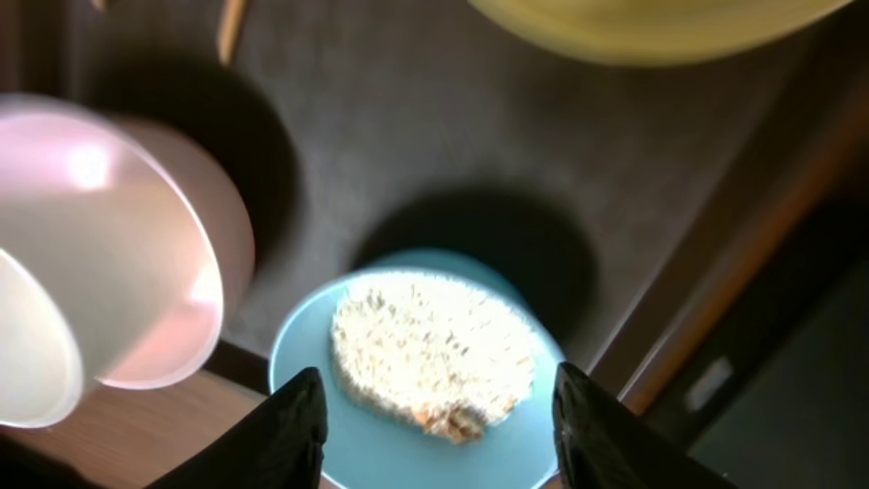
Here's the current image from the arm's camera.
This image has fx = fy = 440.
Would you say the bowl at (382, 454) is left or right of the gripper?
left
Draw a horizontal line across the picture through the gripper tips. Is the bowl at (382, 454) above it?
no
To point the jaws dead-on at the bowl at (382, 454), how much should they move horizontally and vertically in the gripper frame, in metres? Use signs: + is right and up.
-0.022, -0.100
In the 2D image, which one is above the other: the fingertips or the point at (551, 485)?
the fingertips
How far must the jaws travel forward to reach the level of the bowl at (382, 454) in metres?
0.070
